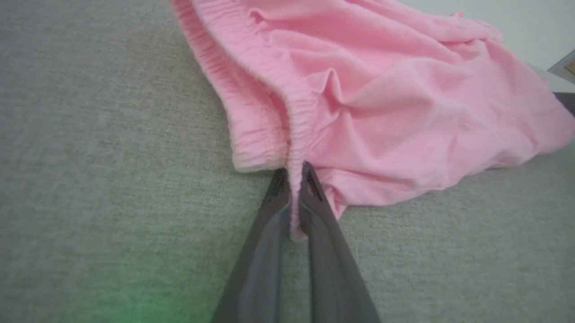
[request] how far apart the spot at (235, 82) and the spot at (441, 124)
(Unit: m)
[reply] It comes to 0.109 m.
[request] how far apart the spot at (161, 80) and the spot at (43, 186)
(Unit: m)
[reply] It comes to 0.065 m.
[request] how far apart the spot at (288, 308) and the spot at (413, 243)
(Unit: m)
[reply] It comes to 0.063 m.
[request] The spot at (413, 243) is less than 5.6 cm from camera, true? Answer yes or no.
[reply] No.
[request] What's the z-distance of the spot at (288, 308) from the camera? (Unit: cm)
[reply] Roughly 7.7 cm from the viewpoint.
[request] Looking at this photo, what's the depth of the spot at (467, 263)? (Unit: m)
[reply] Roughly 0.101 m from the viewpoint.
